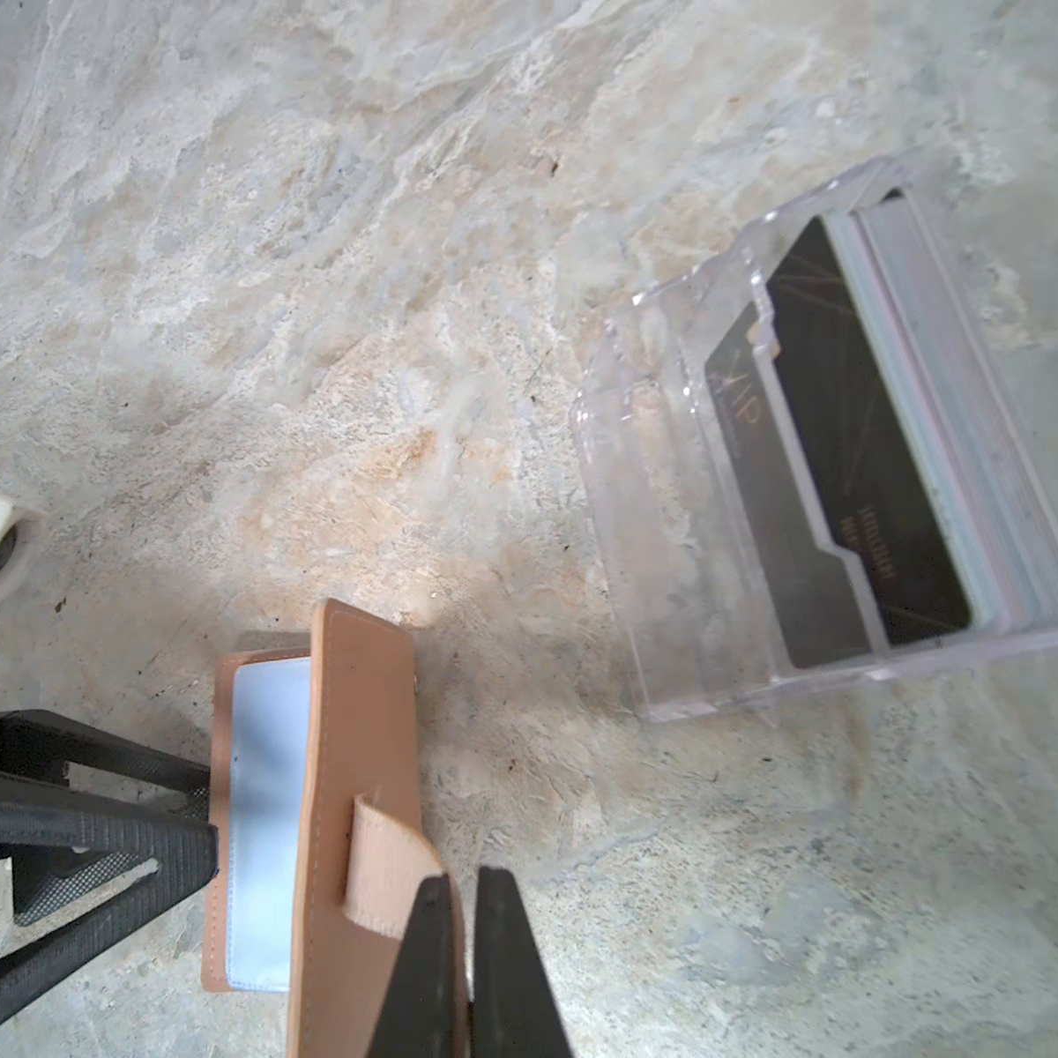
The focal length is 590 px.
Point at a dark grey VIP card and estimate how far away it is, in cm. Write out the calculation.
Location: (864, 472)
Opposite edges: (783, 259), (927, 638)
Size in the image = √((927 − 783)² + (638 − 259)²) = 405 px
Physical size ≈ 8.3 cm
Distance = focal length × physical size ÷ size in the image = 590 × 8.3 ÷ 405 = 12.1 cm
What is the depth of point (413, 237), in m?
0.254
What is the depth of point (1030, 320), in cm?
17.5
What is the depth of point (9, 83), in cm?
38.8
